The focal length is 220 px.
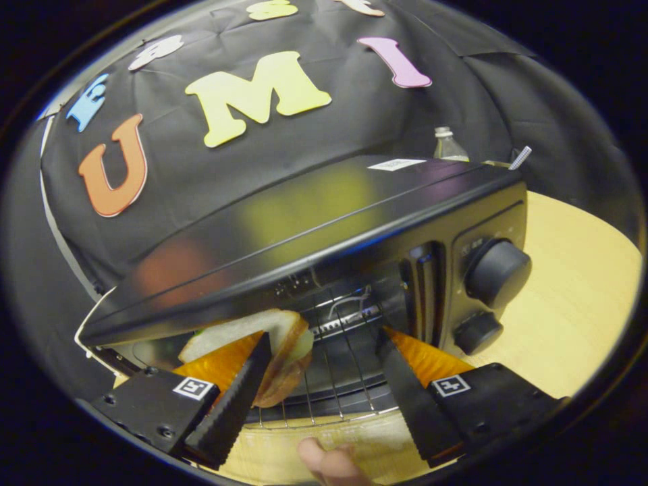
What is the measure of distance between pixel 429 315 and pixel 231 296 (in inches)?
3.56

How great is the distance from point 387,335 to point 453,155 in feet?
0.982

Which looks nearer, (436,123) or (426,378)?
(426,378)

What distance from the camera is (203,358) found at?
0.304 feet

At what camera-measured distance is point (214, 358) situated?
0.095m

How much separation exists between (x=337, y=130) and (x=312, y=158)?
0.112 meters

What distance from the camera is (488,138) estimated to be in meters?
0.556

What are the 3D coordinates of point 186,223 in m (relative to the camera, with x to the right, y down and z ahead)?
(-0.356, -0.061, 0.480)

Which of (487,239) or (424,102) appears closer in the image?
(487,239)

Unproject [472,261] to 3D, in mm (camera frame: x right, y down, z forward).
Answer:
(60, 8, 73)

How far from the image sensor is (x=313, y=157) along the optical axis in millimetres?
502

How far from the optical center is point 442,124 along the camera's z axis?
1.707 feet

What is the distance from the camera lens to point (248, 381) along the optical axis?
87 mm

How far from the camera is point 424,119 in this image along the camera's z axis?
0.509m

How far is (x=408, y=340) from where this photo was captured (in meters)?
0.114

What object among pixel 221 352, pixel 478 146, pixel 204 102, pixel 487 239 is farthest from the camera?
pixel 478 146

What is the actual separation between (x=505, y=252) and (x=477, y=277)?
0.058 ft
